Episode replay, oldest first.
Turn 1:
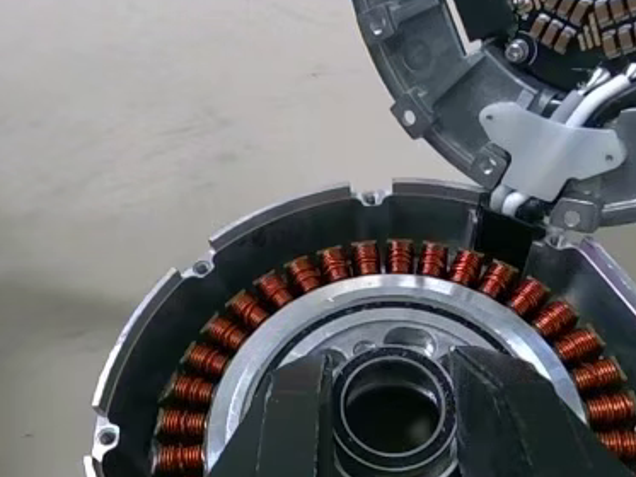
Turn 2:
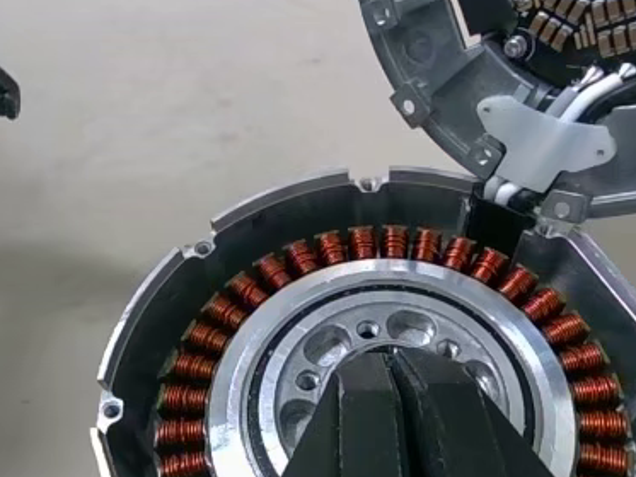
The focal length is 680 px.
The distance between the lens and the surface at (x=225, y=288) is 12.0 centimeters.
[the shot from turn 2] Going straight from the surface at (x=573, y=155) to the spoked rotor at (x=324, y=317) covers 5.1 centimeters.
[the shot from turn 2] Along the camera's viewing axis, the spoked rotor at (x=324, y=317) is 11.2 centimeters out.
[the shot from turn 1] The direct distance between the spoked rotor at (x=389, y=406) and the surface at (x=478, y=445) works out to 2.4 centimeters.
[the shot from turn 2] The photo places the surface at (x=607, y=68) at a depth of 11.5 centimeters.
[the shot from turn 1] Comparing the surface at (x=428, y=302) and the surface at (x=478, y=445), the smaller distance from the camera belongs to the surface at (x=478, y=445).
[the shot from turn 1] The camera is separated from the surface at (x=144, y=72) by 21.2 centimeters.
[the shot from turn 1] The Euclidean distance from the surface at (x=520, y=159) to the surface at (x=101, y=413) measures 8.1 centimeters.
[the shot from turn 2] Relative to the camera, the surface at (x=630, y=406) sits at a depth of 11.2 centimeters.
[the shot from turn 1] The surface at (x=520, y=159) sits 11.6 centimeters from the camera.
